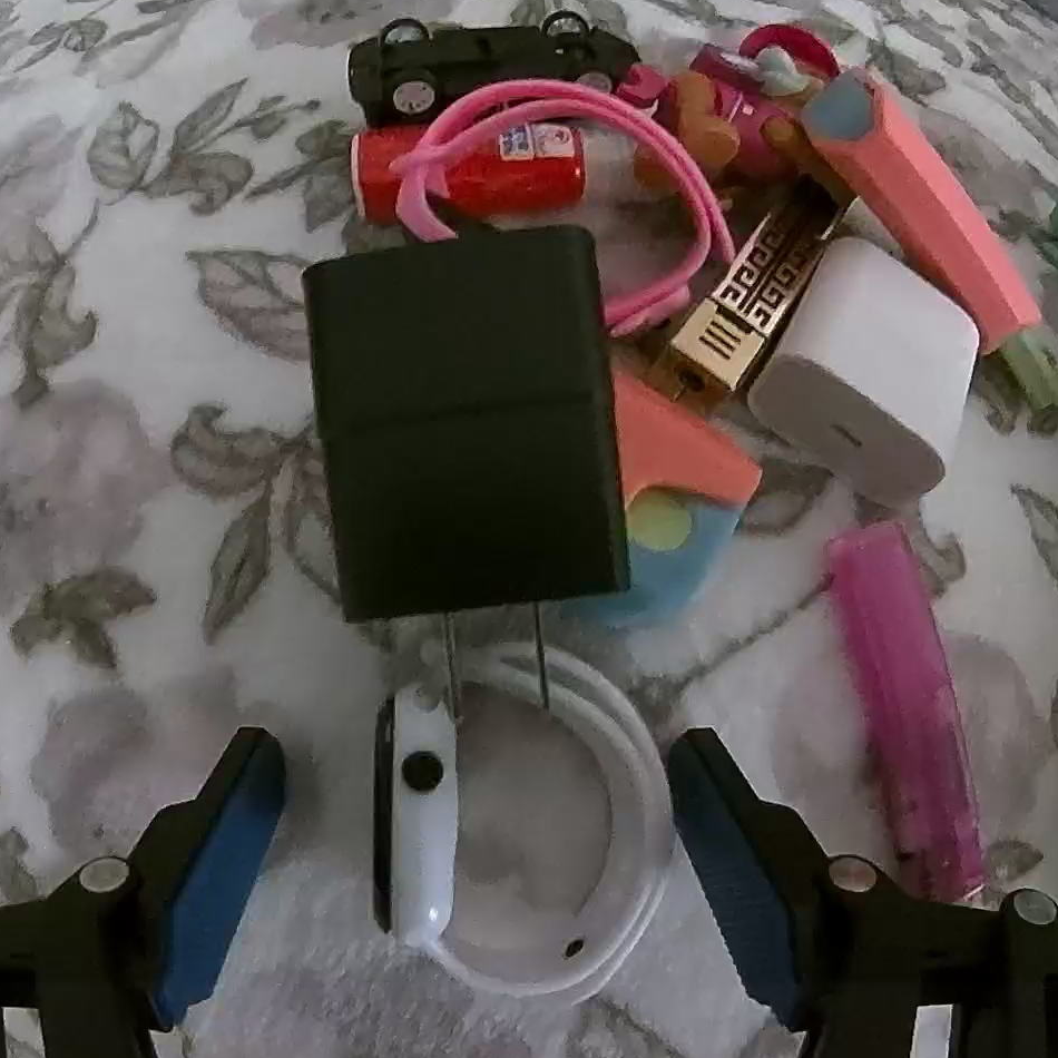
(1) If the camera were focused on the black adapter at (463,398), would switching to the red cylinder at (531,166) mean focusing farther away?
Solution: yes
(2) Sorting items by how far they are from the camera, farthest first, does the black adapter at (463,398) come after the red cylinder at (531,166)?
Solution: yes
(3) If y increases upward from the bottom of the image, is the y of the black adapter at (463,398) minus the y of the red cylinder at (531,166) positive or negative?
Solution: negative
